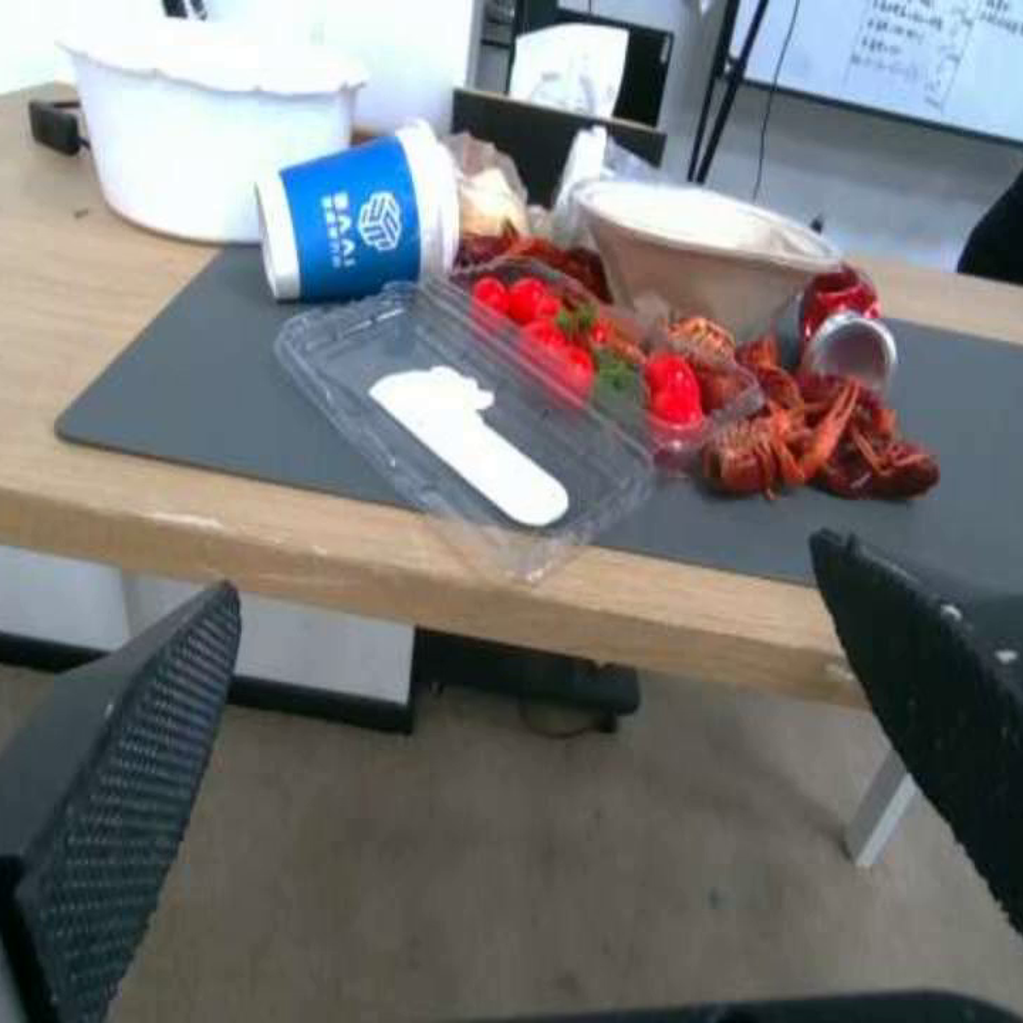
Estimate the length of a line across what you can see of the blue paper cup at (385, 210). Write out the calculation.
Actual span ≈ 12.4 cm
Opposite edges: (262, 247), (457, 189)
Span in pixels = √((457 − 262)² + (247 − 189)²) = 203 px
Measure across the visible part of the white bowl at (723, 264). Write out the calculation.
Actual span ≈ 14.3 cm
Opposite edges: (590, 223), (801, 289)
Span in pixels = √((801 − 590)² + (289 − 223)²) = 221 px
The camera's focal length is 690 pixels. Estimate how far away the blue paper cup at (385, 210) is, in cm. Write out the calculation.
Distance from the camera = focal length × actual span ÷ span in pixels = 690 × 12.4 ÷ 203 = 42.1 cm
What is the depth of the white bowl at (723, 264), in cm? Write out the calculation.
Distance from the camera = focal length × actual span ÷ span in pixels = 690 × 14.3 ÷ 221 = 44.6 cm
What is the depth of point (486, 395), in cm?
36.5
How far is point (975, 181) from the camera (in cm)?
271.9
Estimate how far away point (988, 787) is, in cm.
7.8
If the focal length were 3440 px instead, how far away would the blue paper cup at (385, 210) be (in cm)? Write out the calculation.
Distance from the camera = focal length × actual span ÷ span in pixels = 3440 × 12.4 ÷ 203 = 210.1 cm
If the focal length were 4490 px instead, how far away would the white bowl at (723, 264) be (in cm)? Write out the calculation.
Distance from the camera = focal length × actual span ÷ span in pixels = 4490 × 14.3 ÷ 221 = 290.5 cm
